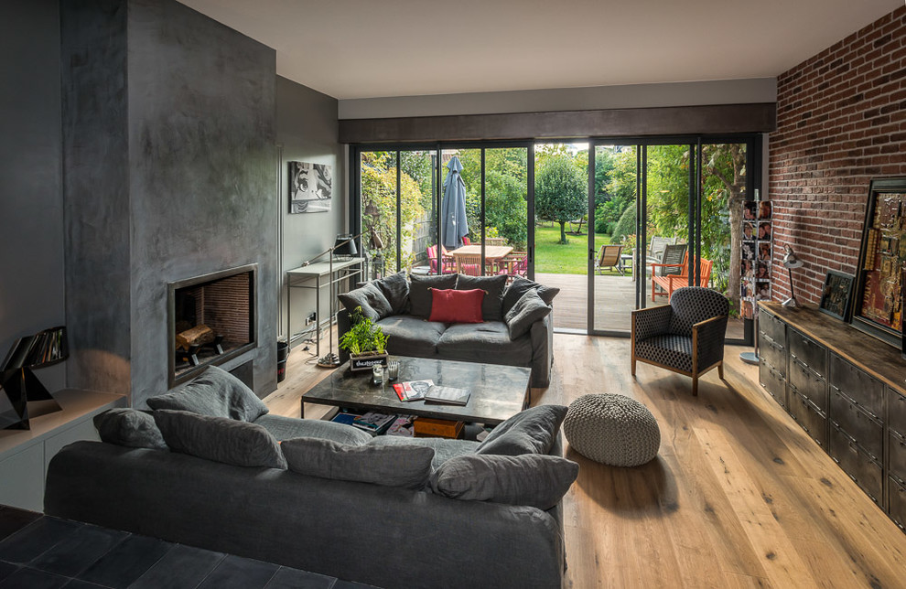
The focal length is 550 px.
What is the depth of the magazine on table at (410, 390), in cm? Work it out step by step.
Edges: (394, 389), (434, 385)
Physical span ≈ 25.6 cm
Span in pixels = √((434 - 394)² + (389 - 385)²) = 40 px
Distance from the camera = focal length · physical span / span in pixels = 550 · 25.6 / 40 = 352.0 cm
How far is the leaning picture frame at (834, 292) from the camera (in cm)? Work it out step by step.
Edges: (841, 272), (832, 316)
Physical span ≈ 33.8 cm
Span in pixels = √((841 - 832)² + (316 - 272)²) = 45 px
Distance from the camera = focal length · physical span / span in pixels = 550 · 33.8 / 45 = 413.1 cm
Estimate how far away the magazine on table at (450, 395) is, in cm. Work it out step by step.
Edges: (425, 393), (469, 399)
Physical span ≈ 26.9 cm
Span in pixels = √((469 - 425)² + (399 - 393)²) = 44 px
Distance from the camera = focal length · physical span / span in pixels = 550 · 26.9 / 44 = 336.2 cm
